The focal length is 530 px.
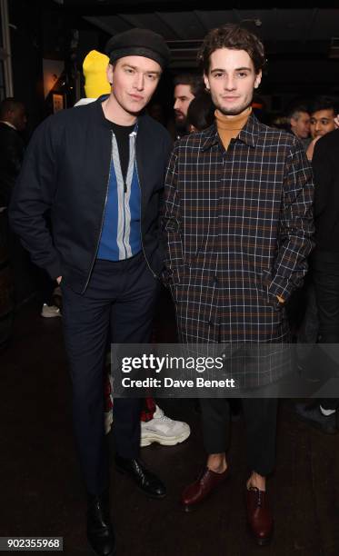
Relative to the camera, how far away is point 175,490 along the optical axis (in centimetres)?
244

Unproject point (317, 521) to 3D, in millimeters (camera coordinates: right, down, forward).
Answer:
(618, 1017, 2221)

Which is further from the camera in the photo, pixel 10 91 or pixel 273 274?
pixel 10 91

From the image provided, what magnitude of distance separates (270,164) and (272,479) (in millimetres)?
1483

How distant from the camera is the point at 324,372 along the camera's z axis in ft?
11.2

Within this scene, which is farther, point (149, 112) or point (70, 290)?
point (149, 112)

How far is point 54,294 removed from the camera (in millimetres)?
4852

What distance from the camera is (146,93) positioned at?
1.91m

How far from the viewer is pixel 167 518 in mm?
2242

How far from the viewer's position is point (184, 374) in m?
3.04

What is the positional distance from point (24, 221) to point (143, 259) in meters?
0.49

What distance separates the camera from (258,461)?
2.20 m

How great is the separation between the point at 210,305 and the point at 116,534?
100 centimetres

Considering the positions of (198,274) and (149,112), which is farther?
(149,112)

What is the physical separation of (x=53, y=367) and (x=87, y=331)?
5.73ft

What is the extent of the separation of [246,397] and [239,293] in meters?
0.45

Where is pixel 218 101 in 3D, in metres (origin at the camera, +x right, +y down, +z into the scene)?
(0.18, -0.64, 1.94)

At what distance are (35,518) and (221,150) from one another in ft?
5.52

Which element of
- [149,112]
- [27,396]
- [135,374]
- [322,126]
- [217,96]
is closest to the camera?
[217,96]

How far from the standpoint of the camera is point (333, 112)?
393 centimetres

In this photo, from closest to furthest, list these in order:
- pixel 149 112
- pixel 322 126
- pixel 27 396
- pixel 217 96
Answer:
pixel 217 96, pixel 27 396, pixel 322 126, pixel 149 112

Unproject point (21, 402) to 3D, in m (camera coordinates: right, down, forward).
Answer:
(-0.90, 0.75, 3.22)

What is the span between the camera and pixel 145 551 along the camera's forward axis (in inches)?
81.0
